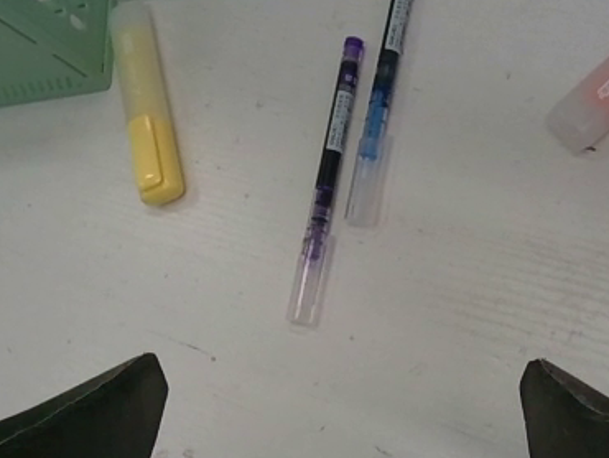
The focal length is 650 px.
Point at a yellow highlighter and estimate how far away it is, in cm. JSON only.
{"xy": [150, 130], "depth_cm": 33.2}
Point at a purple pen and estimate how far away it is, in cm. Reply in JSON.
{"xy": [305, 308], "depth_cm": 30.8}
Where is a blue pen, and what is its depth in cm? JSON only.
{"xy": [366, 188], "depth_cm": 30.1}
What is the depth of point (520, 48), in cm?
29.4
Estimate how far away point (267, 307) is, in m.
0.315
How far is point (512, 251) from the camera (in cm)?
28.3
